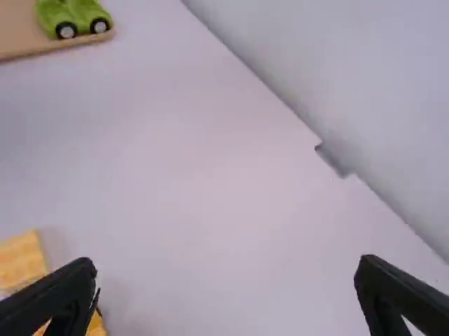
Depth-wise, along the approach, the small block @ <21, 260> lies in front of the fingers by 4.0 in.
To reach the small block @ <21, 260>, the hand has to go left.
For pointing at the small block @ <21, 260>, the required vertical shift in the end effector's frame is down.
